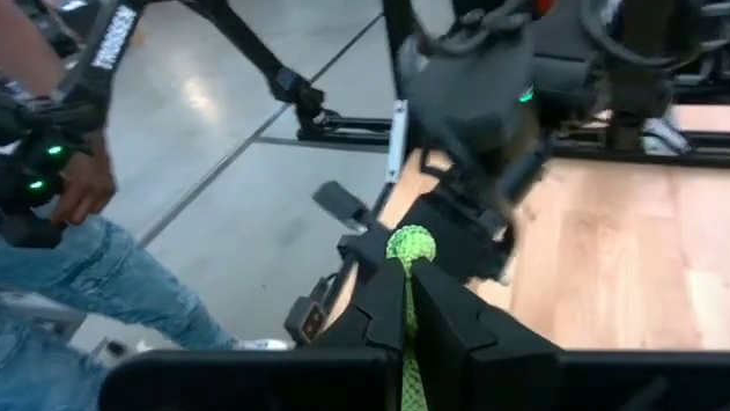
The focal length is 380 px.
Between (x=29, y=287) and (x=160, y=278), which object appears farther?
(x=160, y=278)

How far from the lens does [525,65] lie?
196 millimetres

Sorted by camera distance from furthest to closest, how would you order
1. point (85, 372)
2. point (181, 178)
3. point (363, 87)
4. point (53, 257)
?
point (363, 87) → point (181, 178) → point (85, 372) → point (53, 257)

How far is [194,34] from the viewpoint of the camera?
4.930 metres

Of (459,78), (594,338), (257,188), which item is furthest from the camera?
(257,188)

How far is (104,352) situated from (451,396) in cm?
188.7

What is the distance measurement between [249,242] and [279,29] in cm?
343.6

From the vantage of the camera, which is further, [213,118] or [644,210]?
[213,118]

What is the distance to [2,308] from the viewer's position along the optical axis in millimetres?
687

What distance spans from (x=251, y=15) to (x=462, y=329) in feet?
19.032

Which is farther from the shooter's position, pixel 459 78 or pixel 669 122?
pixel 669 122

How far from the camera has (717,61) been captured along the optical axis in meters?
1.888

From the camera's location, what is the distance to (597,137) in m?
0.646

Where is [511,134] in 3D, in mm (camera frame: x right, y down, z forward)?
(83, -40, 209)

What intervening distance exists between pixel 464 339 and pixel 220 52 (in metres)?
4.814

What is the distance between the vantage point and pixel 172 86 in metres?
3.775

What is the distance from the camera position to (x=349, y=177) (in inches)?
83.14

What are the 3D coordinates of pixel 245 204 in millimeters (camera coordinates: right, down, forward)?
(-679, -7, 2132)

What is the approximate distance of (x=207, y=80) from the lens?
3.696 metres

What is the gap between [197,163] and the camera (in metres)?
2.573

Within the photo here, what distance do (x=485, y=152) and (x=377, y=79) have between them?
9.783 ft

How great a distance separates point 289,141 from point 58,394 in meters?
1.967

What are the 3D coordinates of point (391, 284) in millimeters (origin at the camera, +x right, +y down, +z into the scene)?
(6, 18, 84)
